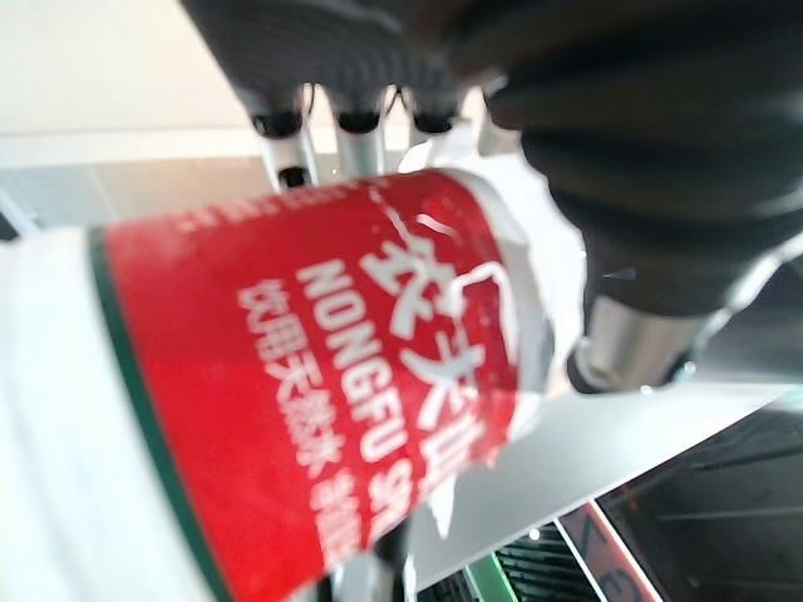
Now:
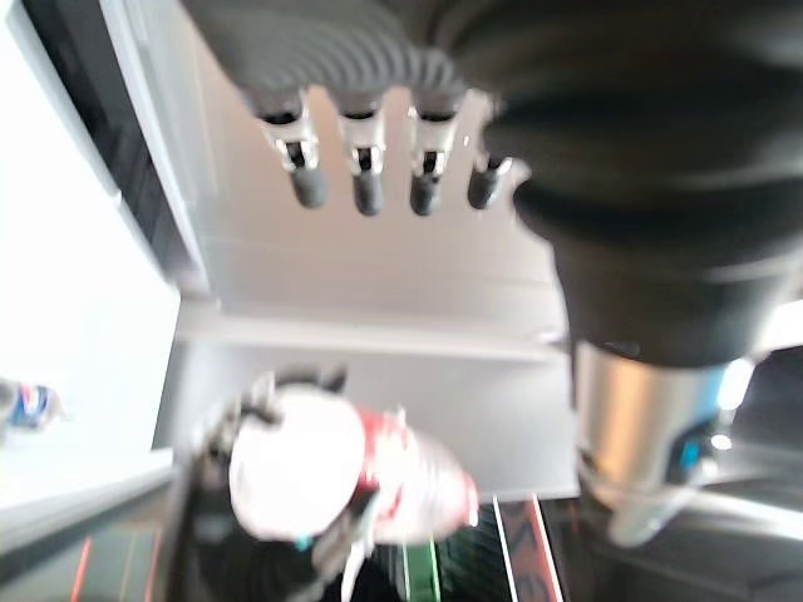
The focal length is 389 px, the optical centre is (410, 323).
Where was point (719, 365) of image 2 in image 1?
on the gripper
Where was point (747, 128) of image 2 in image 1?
on the gripper
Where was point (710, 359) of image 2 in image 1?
on the gripper
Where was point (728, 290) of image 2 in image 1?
on the gripper
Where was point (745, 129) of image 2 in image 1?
on the gripper
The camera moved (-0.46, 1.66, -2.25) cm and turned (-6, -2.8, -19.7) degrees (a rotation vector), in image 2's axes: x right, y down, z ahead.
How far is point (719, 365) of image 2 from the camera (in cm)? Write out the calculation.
Match in image 1: it moves with the camera, so can't triangulate
Depth ~ 7.6 cm
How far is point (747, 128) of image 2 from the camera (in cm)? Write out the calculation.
Match in image 1: it moves with the camera, so can't triangulate
Depth ~ 4.7 cm
